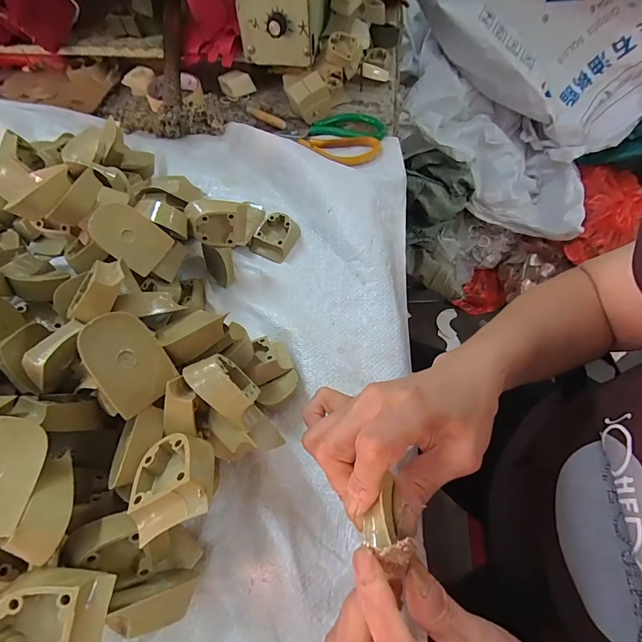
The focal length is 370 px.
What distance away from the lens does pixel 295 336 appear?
33.6 centimetres

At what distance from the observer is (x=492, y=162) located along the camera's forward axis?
0.982 m

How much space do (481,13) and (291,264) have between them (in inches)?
36.84

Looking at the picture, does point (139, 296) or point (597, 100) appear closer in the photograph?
point (139, 296)

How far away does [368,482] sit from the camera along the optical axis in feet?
0.565

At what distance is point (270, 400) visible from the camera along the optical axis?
0.944ft

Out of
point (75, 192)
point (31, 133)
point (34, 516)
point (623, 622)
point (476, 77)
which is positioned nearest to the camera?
point (34, 516)

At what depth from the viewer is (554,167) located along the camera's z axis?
3.413 feet

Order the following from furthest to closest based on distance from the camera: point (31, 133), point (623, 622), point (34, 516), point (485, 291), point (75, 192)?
point (485, 291) → point (31, 133) → point (75, 192) → point (623, 622) → point (34, 516)

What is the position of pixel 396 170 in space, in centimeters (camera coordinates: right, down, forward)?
(9.7, -19.3, 47.6)

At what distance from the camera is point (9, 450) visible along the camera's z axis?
0.643ft

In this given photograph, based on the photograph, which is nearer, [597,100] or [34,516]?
[34,516]

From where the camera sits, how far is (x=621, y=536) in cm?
24.0

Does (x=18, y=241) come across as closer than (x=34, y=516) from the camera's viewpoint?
No

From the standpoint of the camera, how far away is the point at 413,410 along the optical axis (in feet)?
0.601

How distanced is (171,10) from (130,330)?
58.6 cm

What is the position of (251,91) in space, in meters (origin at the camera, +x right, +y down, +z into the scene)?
(-0.110, -0.362, 0.585)

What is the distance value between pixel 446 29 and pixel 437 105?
0.515 feet

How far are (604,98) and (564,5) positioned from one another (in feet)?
0.861

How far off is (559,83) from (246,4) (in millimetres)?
988

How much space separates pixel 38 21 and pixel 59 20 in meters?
0.029

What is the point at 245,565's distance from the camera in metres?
0.248

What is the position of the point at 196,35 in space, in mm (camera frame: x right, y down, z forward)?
(-197, -450, 583)
